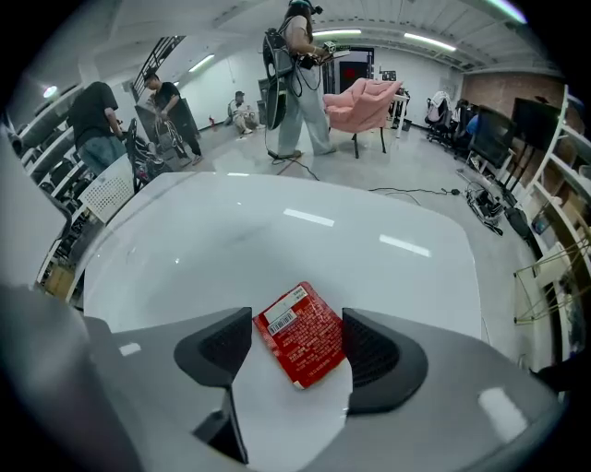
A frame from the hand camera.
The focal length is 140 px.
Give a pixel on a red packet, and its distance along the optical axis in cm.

[299, 333], 9 cm

